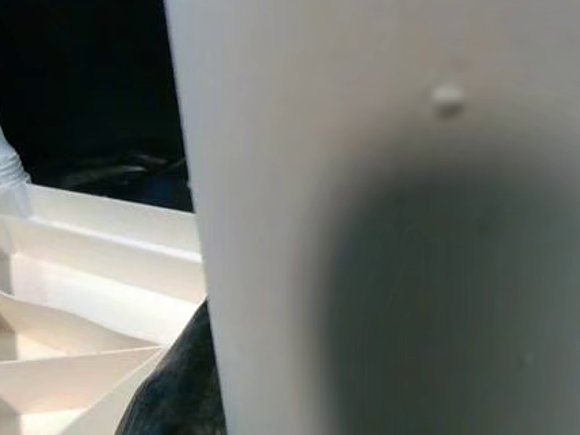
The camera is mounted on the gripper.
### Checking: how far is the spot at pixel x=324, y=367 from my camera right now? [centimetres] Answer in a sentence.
The spot at pixel x=324, y=367 is at a depth of 5.4 cm.

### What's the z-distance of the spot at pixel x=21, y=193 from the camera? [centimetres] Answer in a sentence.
The spot at pixel x=21, y=193 appears at a camera distance of 49.0 cm.

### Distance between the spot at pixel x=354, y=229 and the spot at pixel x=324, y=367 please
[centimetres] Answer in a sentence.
Going straight from the spot at pixel x=354, y=229 to the spot at pixel x=324, y=367 covers 1.5 cm.

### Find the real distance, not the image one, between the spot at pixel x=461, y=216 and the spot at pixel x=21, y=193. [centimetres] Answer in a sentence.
The estimated distance from the spot at pixel x=21, y=193 to the spot at pixel x=461, y=216 is 50.8 cm.

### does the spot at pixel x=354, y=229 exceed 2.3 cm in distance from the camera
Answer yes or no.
Yes

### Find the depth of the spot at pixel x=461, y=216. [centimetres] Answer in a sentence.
The spot at pixel x=461, y=216 is at a depth of 4.6 cm.

